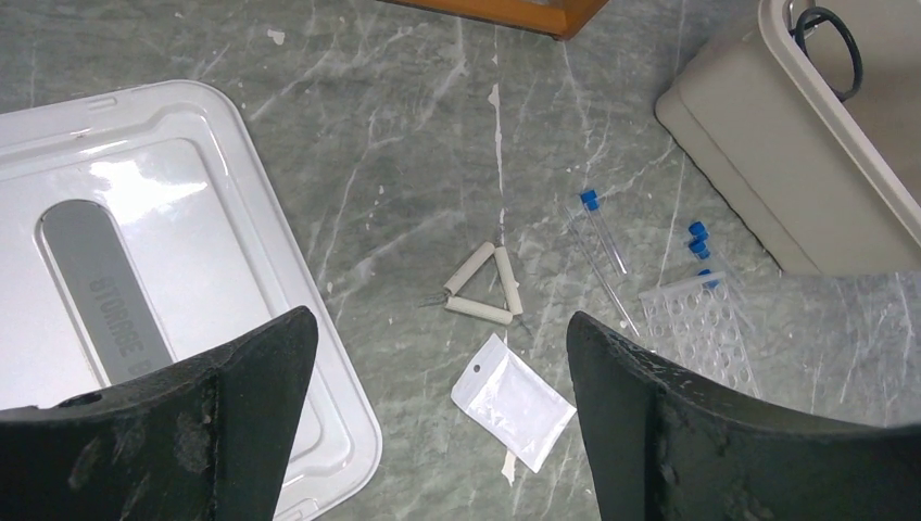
The white storage lid sits 0.250 metres from the gripper's fingertips.
The beige bin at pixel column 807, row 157 sits 0.394 metres from the gripper's fingertips.
The white packet sits 0.224 metres from the gripper's fingertips.
